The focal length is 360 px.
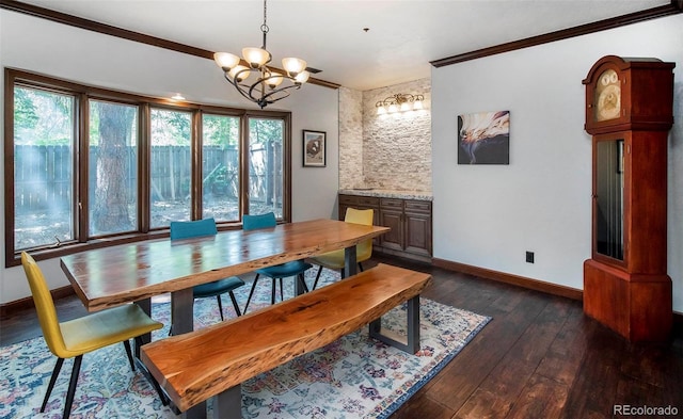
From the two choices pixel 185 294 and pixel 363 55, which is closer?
pixel 185 294

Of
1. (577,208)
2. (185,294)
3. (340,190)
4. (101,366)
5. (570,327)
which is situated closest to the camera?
(185,294)

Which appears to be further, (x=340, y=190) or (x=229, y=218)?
(x=340, y=190)

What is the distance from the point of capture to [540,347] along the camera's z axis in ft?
8.99

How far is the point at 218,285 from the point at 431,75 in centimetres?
376

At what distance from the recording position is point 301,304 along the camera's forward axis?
2.29m

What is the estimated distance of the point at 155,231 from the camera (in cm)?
448

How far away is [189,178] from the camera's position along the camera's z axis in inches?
186

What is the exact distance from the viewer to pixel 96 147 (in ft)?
13.1

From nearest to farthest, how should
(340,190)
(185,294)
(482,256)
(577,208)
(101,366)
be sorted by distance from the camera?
1. (185,294)
2. (101,366)
3. (577,208)
4. (482,256)
5. (340,190)

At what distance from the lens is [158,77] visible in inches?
161

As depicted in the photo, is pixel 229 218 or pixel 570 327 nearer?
pixel 570 327

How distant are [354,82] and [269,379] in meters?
4.76

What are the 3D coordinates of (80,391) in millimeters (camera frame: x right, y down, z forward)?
(-1564, 1094, 2178)

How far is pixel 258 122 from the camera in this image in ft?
17.5

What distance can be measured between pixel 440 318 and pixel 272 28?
3226 mm

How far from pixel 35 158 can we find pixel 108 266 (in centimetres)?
233

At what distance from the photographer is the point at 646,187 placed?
2838 millimetres

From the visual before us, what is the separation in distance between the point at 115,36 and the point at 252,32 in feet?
4.55

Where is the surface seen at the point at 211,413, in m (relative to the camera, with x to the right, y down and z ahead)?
(-0.73, 1.16, 2.06)

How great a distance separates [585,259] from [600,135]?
126 cm

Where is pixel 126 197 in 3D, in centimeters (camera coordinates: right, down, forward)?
(-252, -14, 426)

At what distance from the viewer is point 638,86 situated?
2.82m
